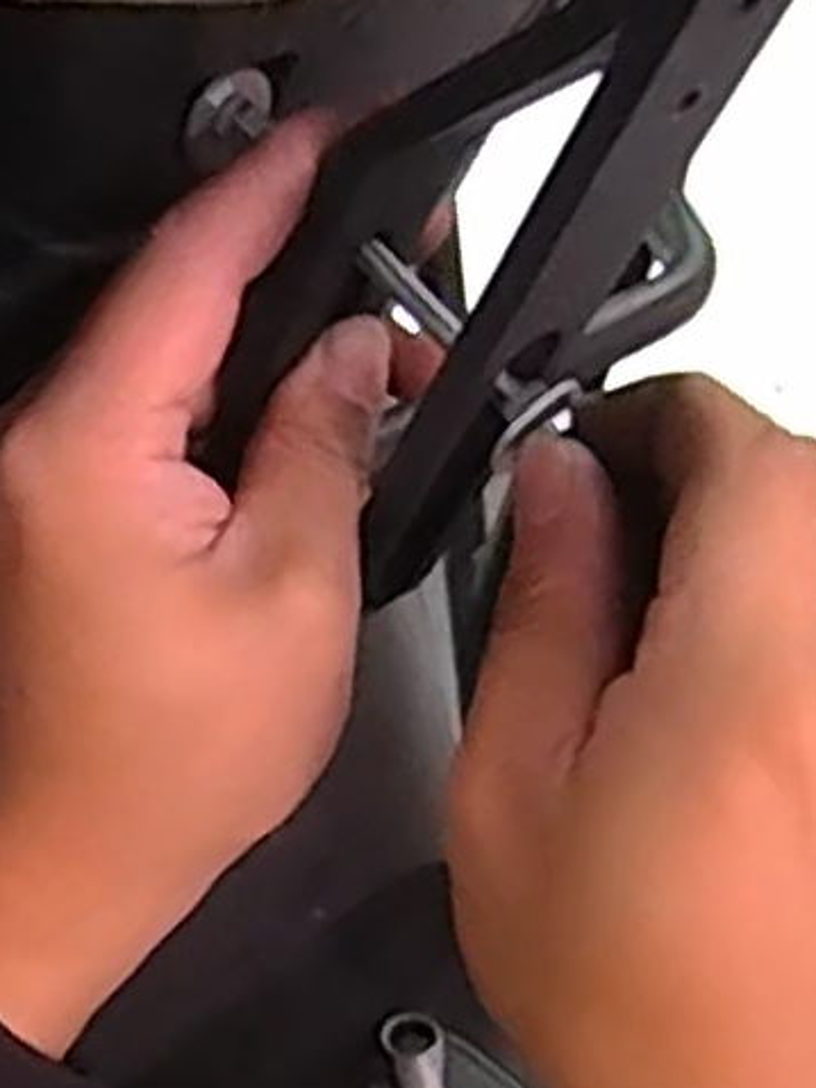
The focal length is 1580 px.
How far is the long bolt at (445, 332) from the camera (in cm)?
29.3
